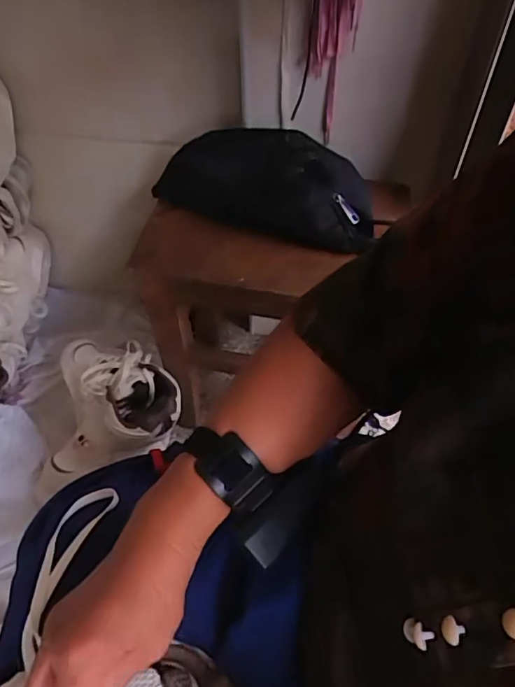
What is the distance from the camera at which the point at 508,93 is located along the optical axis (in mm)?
512

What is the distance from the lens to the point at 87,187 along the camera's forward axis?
3.116 feet

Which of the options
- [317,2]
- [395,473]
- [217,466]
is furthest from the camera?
[317,2]

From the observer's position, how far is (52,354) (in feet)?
3.29

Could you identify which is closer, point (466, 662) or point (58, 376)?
point (466, 662)

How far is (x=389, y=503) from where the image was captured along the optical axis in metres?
0.27

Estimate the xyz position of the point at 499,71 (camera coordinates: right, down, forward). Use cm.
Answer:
(23.4, -26.2, 49.7)

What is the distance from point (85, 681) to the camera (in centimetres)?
28.0

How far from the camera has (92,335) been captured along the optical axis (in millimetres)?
975

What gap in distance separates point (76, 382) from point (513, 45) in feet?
2.25

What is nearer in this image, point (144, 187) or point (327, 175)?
point (327, 175)

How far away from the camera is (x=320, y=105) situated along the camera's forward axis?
64.4 cm

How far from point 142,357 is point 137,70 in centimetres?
40.4

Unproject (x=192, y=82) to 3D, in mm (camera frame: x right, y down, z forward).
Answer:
(-95, -381, 754)

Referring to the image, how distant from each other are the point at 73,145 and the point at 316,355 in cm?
71.4

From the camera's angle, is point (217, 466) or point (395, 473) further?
point (217, 466)

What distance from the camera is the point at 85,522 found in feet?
1.45

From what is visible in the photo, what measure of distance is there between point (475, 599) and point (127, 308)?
938 millimetres

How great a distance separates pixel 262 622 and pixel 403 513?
0.16 meters

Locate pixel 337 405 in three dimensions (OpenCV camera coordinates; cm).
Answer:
(5.5, 4.2, 35.4)

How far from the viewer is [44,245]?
90.6cm

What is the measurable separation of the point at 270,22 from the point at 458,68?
0.729 ft

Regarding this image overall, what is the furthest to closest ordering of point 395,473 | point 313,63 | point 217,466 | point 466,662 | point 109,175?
point 109,175
point 313,63
point 217,466
point 395,473
point 466,662
